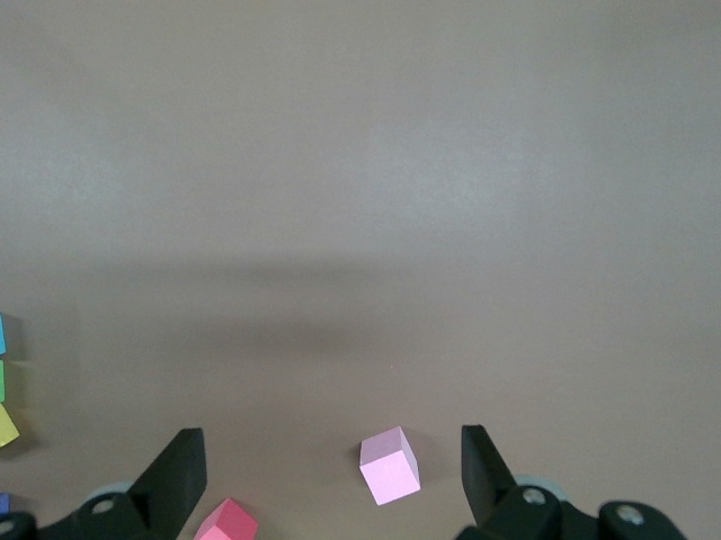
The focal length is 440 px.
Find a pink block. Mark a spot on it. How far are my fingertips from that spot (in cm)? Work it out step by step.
Where the fingertips would meet: at (334, 430), depth ~ 16.4 cm
Pink block: at (389, 466), depth ~ 54.7 cm
Forward = object depth - fingertip depth = 54.7 - 16.4 = 38.3 cm
Right of the fingertips ~ 4.4 cm
Down from the fingertips ~ 18.6 cm
Total distance = sqrt(forward**2 + right**2 + down**2) = sqrt(38.3**2 + 4.4**2 + 18.6**2) = 42.8 cm
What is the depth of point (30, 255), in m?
0.593
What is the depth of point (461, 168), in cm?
56.1
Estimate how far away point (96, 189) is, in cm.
57.9
